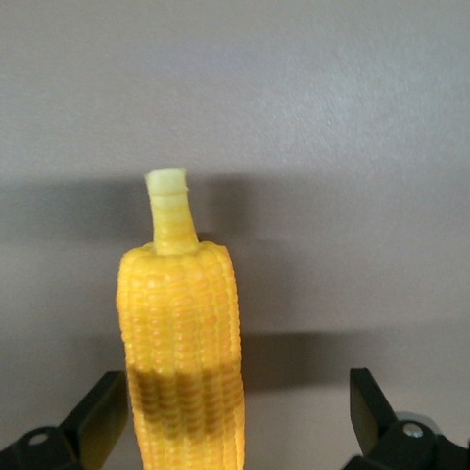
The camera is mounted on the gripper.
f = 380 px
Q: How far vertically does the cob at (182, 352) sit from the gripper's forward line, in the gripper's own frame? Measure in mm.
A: up: 18
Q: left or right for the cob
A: left
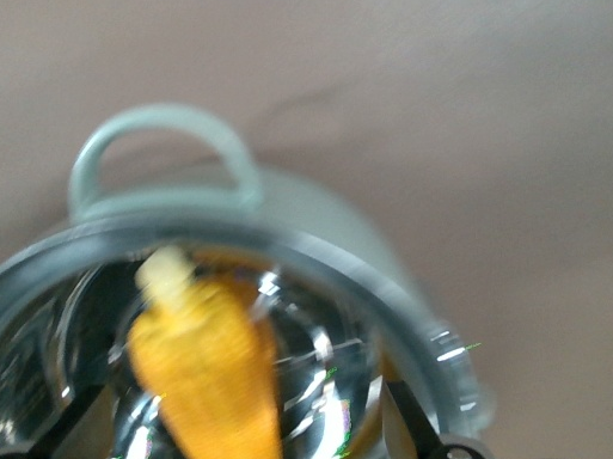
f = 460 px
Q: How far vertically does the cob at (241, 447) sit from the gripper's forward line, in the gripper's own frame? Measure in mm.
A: down: 45
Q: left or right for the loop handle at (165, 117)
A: left
